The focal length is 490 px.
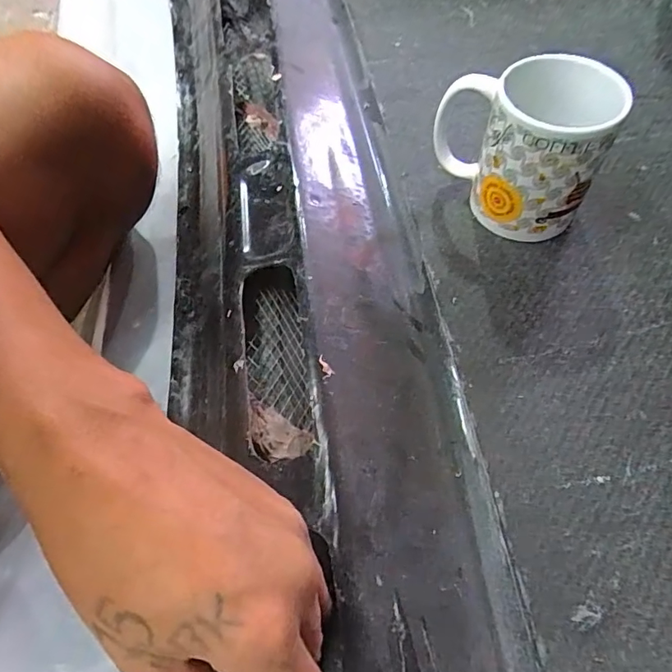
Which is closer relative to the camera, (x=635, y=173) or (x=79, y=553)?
(x=79, y=553)

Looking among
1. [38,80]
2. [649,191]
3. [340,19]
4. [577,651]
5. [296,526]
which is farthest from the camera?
[340,19]

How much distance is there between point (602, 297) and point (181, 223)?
0.331 m

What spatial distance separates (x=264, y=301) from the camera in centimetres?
33.6

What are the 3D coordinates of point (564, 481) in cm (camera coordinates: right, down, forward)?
(12.8, 8.2, 27.6)

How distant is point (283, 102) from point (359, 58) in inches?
5.36

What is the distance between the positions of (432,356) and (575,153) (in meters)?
0.151

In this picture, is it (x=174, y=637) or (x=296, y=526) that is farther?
(x=296, y=526)

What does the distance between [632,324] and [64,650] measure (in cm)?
39.3

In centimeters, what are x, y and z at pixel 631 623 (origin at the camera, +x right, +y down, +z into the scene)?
(14.2, 13.9, 23.7)

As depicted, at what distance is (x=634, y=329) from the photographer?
0.327 m

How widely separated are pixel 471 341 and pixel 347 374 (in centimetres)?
10.1

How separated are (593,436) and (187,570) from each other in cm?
23.9

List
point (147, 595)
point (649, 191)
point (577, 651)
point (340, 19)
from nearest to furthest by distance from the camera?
point (147, 595), point (577, 651), point (649, 191), point (340, 19)

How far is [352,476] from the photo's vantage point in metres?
0.240

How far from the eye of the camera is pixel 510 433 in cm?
29.2

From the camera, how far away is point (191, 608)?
0.152 meters

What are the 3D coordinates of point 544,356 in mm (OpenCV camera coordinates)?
(134, 13, 318)

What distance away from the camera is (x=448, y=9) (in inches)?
21.23

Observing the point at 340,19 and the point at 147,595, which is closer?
the point at 147,595

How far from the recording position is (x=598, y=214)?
0.386m

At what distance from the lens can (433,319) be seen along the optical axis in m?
0.334

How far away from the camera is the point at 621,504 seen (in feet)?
0.881
